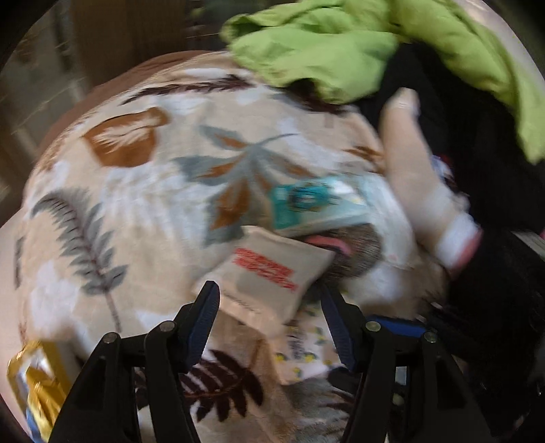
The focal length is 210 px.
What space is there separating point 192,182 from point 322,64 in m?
0.206

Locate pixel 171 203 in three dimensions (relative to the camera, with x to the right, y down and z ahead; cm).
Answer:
(-9.0, -2.4, 17.4)

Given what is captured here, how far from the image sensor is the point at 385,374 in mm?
47

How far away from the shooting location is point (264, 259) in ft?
0.475

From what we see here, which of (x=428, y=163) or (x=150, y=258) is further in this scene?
(x=428, y=163)

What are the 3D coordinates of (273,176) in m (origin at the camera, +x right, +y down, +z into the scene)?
(0.003, -0.054, 0.207)

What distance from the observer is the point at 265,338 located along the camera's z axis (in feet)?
0.476

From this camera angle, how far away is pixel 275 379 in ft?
0.431

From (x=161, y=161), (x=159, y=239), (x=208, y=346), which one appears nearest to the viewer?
(x=208, y=346)

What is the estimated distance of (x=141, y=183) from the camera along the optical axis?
7.00 inches

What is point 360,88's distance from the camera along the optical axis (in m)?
0.218

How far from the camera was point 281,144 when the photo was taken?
22.7cm

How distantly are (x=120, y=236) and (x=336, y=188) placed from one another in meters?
0.195

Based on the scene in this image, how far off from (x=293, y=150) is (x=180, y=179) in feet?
0.418

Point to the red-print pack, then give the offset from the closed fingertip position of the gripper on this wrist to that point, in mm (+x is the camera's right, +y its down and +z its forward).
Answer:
(268, 273), offset (-1, -7, 6)

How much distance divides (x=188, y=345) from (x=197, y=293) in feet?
0.267

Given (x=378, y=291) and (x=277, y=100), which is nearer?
(x=378, y=291)

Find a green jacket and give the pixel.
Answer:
[340,44]

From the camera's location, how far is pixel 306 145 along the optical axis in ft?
0.766
